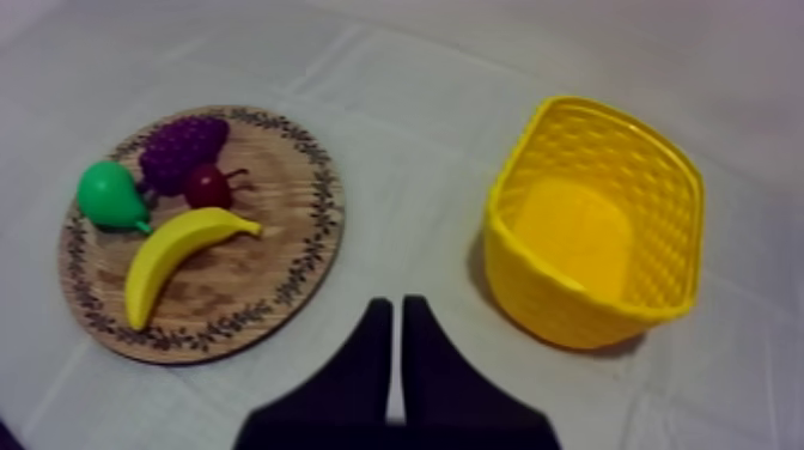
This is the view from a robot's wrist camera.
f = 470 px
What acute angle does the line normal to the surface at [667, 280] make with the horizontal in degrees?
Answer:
14 deg
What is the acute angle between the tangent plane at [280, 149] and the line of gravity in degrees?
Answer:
81 deg
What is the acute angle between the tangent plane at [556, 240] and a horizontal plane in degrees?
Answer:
1 deg
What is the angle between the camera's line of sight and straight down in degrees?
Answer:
35 deg
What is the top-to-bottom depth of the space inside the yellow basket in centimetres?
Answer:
10.5cm
